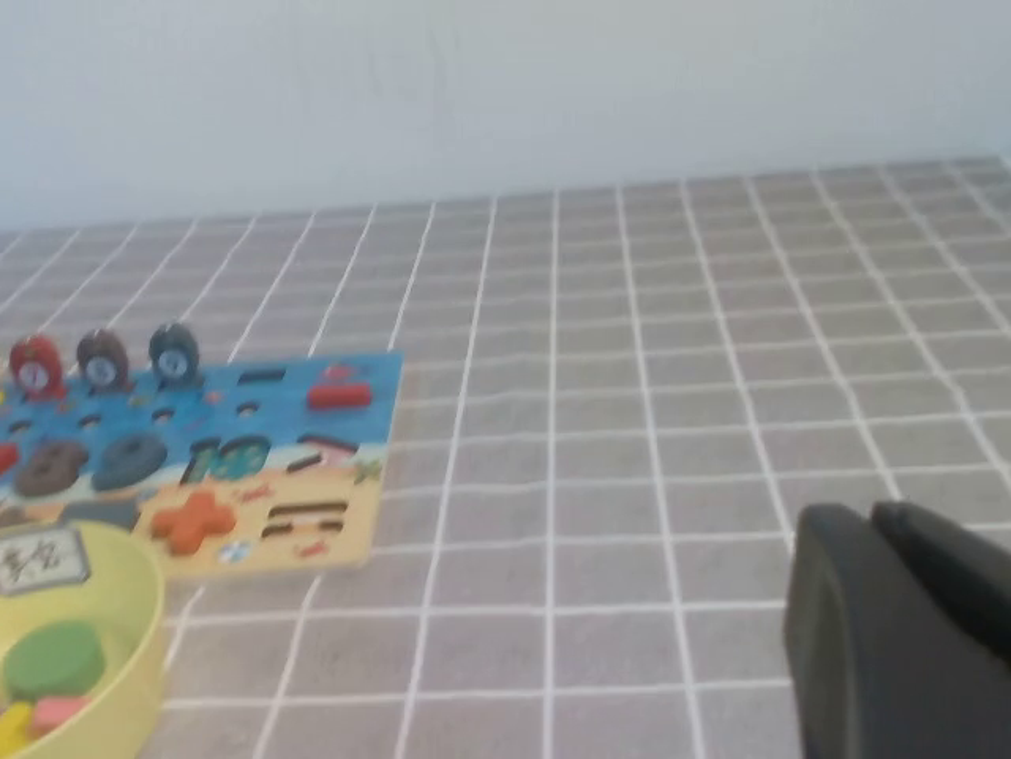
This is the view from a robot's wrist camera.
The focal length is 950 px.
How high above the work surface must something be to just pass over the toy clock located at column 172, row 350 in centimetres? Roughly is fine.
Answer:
4 centimeters
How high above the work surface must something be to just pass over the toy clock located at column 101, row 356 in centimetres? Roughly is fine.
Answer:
4 centimeters
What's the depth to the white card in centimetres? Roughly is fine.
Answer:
37 centimeters
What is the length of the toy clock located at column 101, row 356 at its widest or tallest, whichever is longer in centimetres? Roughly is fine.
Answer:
4 centimeters
